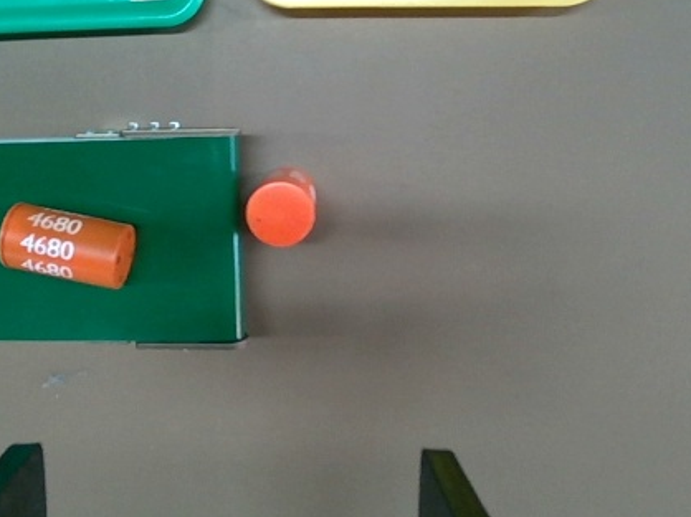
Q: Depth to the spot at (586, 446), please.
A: 57.6 cm
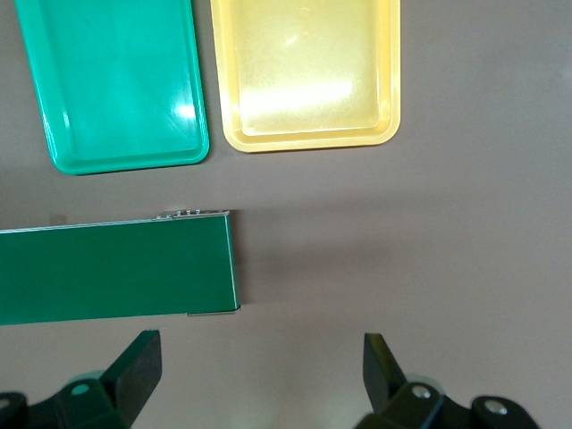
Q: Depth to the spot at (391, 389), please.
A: 11.3 cm
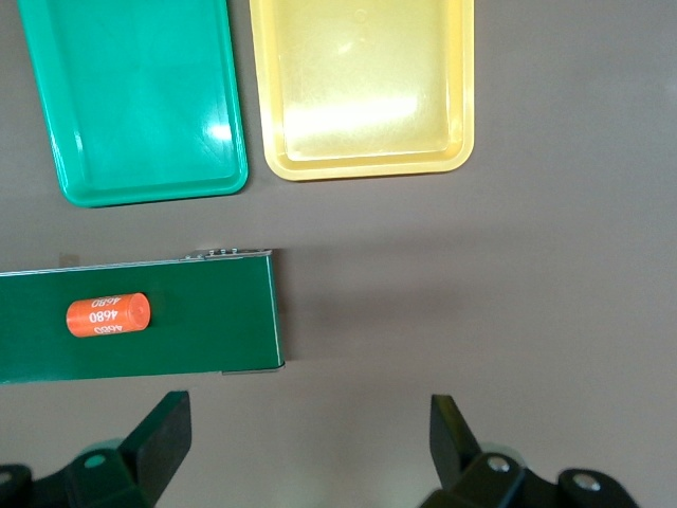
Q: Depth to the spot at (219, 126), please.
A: 54.1 cm
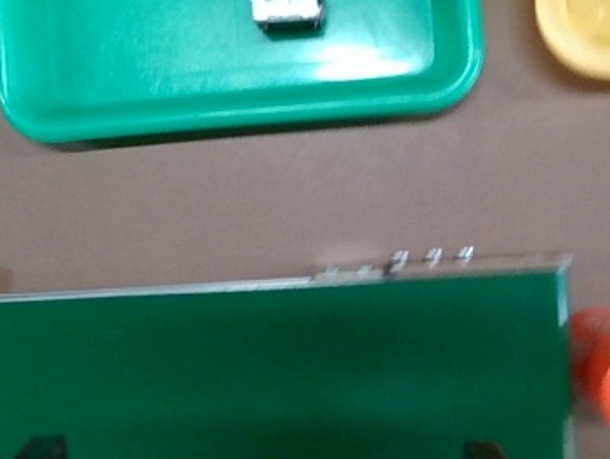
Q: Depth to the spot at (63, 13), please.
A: 37.2 cm
